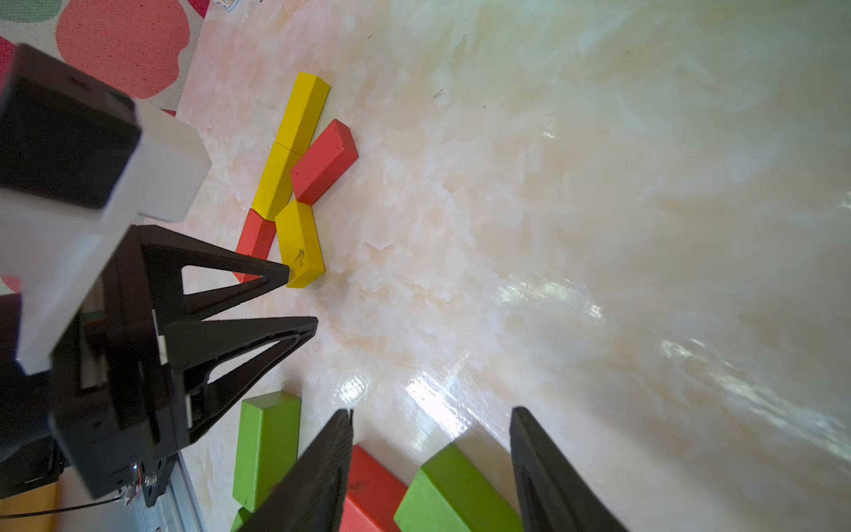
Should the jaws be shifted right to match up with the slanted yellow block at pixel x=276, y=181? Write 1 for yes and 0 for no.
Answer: 0
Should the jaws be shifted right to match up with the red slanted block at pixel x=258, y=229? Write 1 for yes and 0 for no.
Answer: 0
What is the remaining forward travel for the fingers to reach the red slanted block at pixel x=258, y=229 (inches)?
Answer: ~7.2 inches
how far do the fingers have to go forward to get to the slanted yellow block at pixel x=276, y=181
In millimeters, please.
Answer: ~193 millimeters
